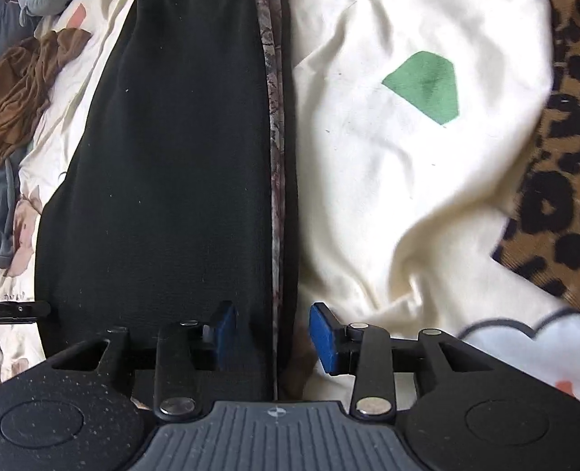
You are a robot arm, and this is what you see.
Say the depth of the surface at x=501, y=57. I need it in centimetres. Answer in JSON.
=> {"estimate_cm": 13.5}
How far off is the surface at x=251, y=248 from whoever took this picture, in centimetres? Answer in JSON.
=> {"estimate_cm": 16.8}
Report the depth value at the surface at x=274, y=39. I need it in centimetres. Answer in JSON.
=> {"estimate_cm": 19.8}
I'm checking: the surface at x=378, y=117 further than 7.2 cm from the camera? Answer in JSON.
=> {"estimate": true}
